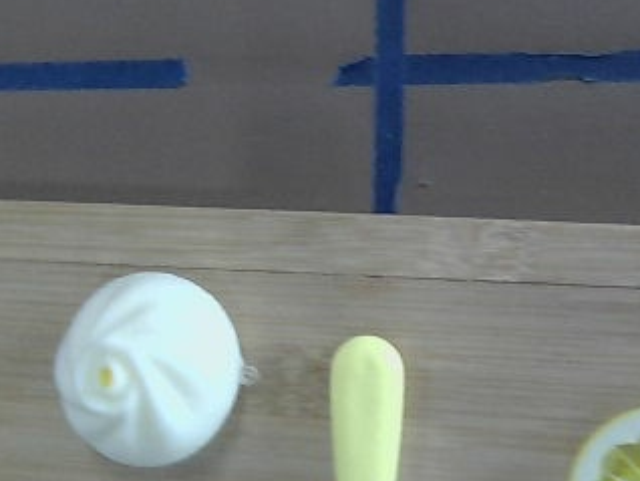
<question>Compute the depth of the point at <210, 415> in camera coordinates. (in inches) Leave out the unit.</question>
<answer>11.1</answer>
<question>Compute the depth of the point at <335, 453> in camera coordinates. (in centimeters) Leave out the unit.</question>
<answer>28.6</answer>
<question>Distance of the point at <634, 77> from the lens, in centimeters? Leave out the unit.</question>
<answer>28.1</answer>
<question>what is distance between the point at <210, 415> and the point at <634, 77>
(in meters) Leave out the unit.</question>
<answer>0.166</answer>
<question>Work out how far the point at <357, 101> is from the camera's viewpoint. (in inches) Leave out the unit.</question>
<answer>12.2</answer>
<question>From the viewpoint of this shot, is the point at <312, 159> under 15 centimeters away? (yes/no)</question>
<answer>no</answer>
